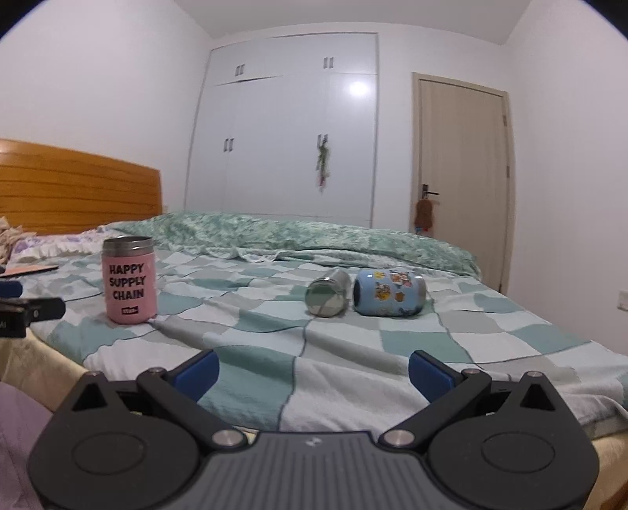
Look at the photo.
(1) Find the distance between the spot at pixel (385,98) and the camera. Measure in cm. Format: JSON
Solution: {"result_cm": 209}
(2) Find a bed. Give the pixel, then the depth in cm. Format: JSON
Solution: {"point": [353, 353], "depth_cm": 29}
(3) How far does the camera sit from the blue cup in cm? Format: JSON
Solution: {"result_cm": 47}
